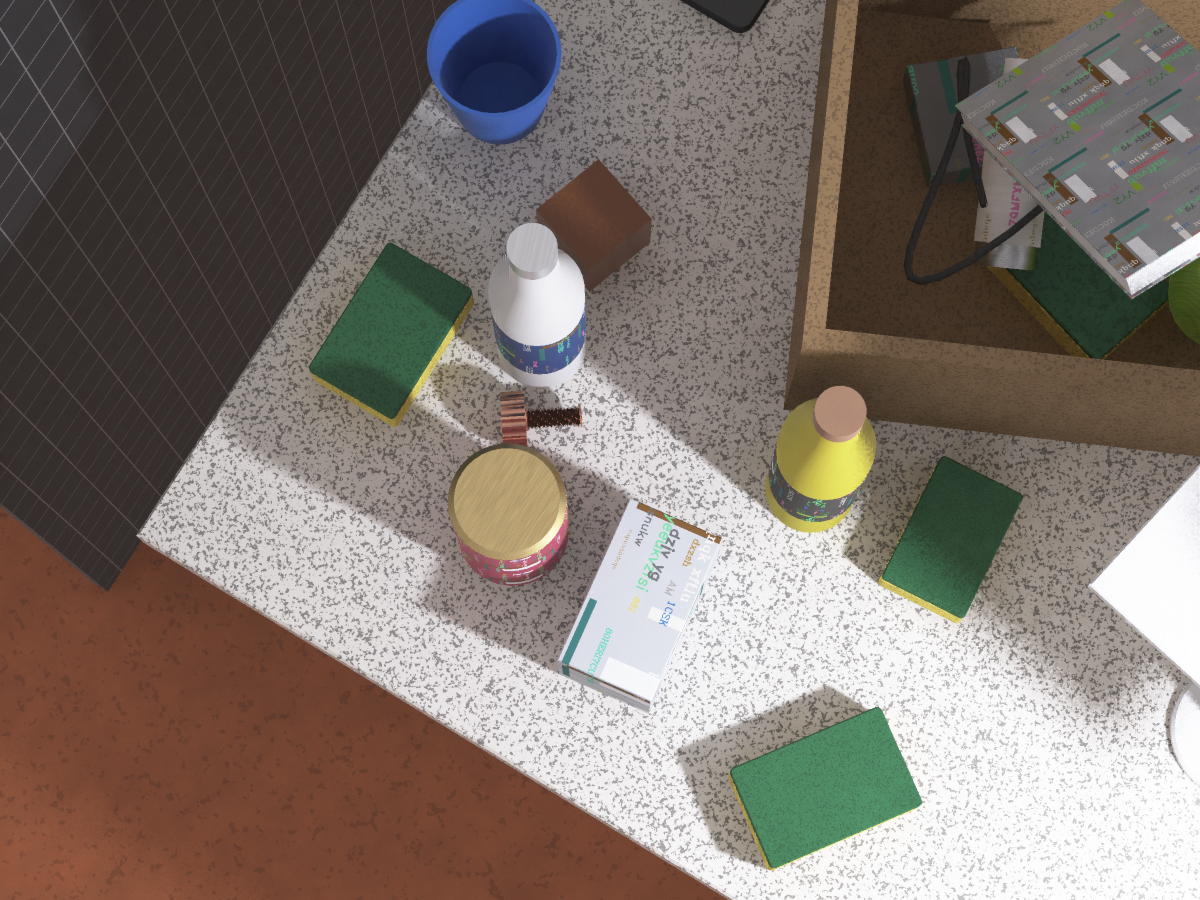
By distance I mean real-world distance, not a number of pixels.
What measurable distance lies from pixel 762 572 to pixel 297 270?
3.491 feet

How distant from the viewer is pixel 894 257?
1759mm

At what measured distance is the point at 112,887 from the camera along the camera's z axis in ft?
8.533

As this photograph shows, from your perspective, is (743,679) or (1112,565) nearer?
(1112,565)

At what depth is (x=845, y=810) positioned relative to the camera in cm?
165.0

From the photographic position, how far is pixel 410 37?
8.445 feet

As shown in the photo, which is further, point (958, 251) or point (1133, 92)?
point (958, 251)

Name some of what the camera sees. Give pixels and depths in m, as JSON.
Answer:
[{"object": "bolt", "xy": [528, 419], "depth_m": 1.715}]

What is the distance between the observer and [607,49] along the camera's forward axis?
179.4cm

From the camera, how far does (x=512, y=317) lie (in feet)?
5.244

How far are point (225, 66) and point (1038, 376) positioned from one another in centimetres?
82.6

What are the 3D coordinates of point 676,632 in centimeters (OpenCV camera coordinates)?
(4.8, 11.5, 163.6)

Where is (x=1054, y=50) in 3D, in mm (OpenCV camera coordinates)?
(289, -254, 1656)

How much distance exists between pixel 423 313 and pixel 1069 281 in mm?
427

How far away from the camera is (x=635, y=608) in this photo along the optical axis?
5.378 ft

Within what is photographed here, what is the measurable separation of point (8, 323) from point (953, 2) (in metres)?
0.750

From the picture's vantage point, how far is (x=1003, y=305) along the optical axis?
1.752 metres
